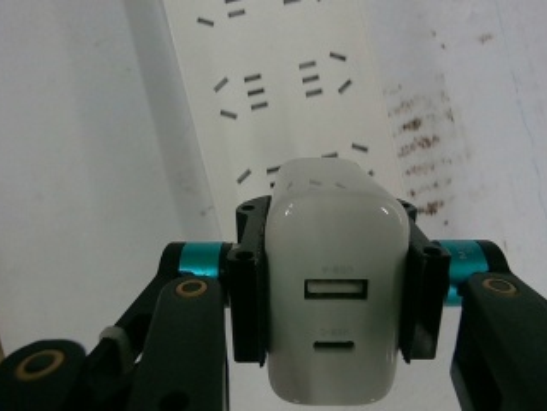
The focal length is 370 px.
[request] Would point (423, 29) be farther from the viewpoint than the white charger at pixel (335, 285)?
[reply] yes
[request] Would point (103, 321) be farther from the viewpoint than point (301, 131)?
[reply] yes
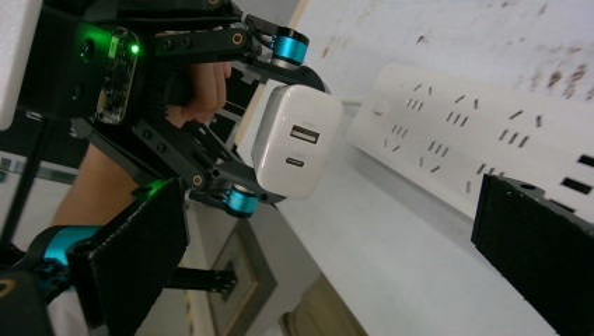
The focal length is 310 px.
[request] Would the power strip at pixel (475, 140) be farther from the viewpoint than the charger at pixel (297, 140)?
[reply] yes
[request] Would point (56, 108) be farther from the viewpoint than point (544, 220)?
[reply] yes
